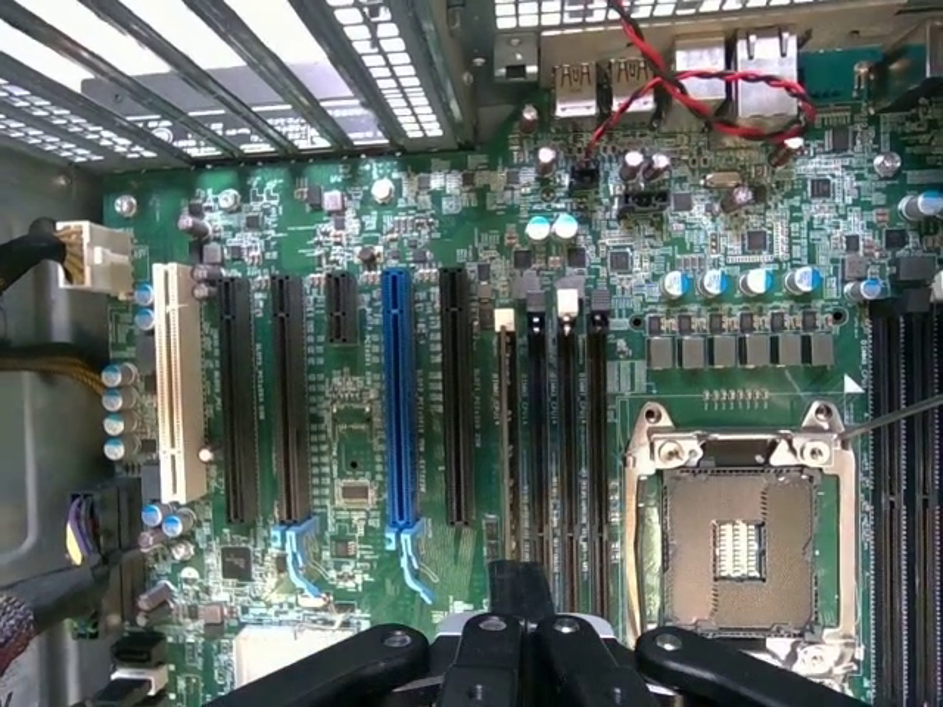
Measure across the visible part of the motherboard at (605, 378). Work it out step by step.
Physical span ≈ 27.1 cm
Opposite edges: (131, 384), (894, 375)
Span in pixels = sqrt((894 - 131)^2 + (384 - 375)^2) = 763 px
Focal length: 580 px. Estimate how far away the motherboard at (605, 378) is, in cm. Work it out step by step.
Distance from the camera = focal length * physical span / span in pixels = 580 * 27.1 / 763 = 20.6 cm
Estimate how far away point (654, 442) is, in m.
0.197
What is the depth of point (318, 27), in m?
0.125
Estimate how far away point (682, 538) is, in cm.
20.1
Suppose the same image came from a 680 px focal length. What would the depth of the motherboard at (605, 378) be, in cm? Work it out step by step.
Distance from the camera = focal length * physical span / span in pixels = 680 * 27.1 / 763 = 24.2 cm
